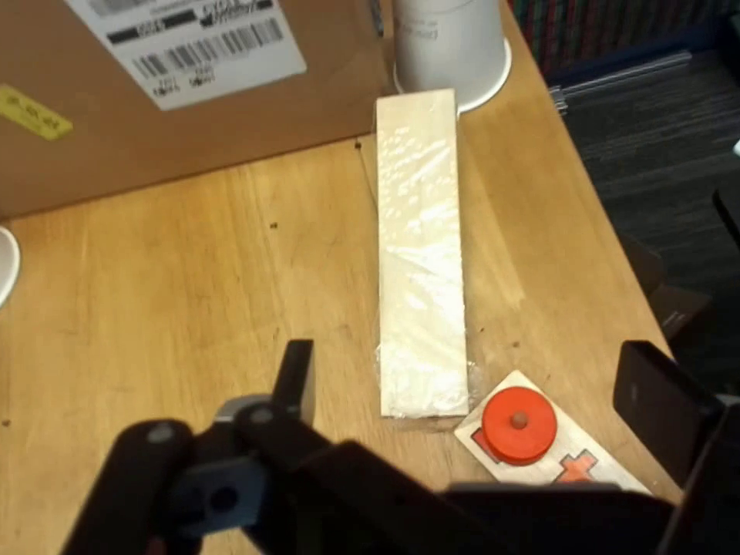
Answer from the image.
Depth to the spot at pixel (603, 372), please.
Looks like 335 millimetres.
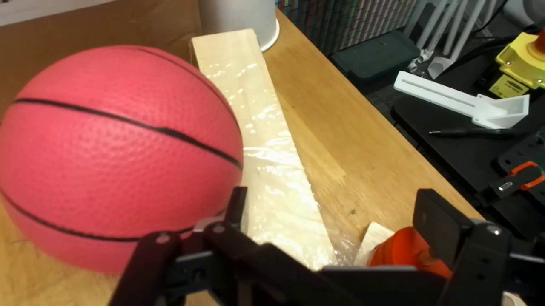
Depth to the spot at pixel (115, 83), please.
Looks like 126 millimetres.
